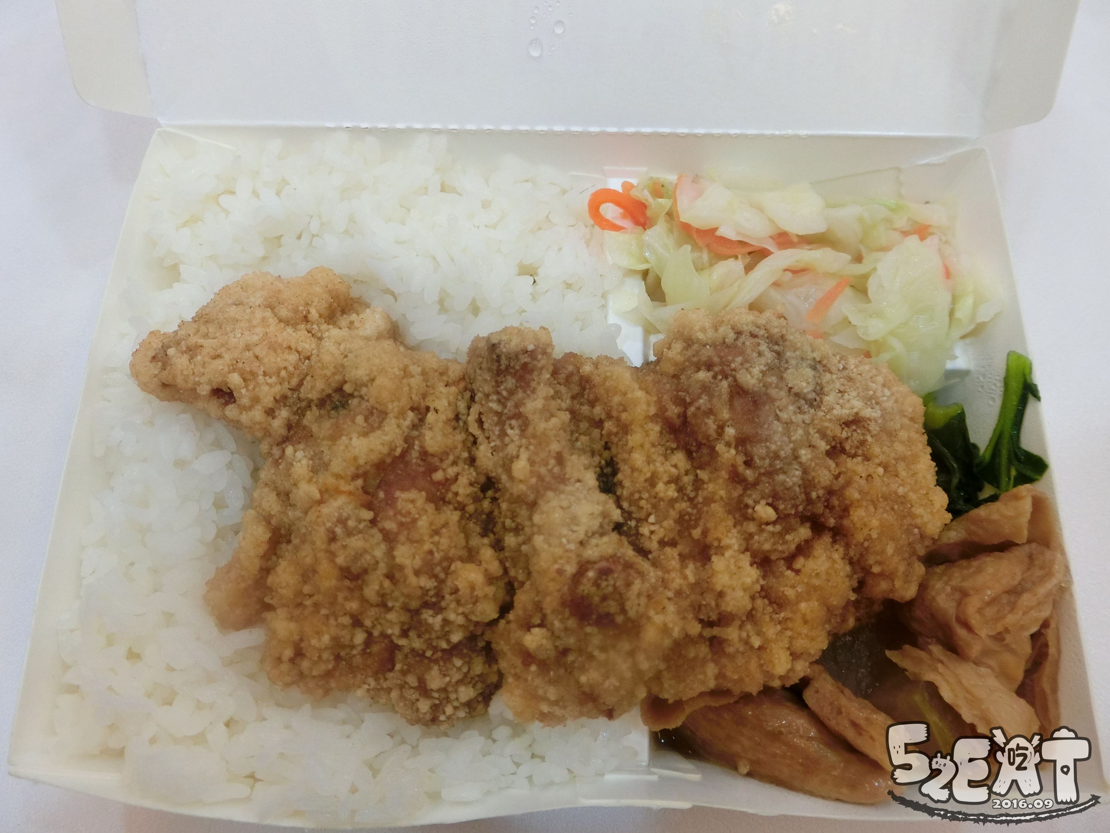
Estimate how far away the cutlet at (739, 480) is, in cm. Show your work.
Edge pixels: (695, 309), (790, 684)
True span ≈ 8.2 cm
Apparent span = √((790 - 695)² + (684 - 309)²) = 387 px
Focal length ≈ 800 px
Depth = focal length × true span / apparent span = 800 × 8.2 / 387 = 17.0 cm
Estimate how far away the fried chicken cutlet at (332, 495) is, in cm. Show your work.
Edge pixels: (266, 272), (412, 721)
True span ≈ 10.2 cm
Apparent span = √((412 - 266)² + (721 - 272)²) = 472 px
Depth = focal length × true span / apparent span = 800 × 10.2 / 472 = 17.3 cm
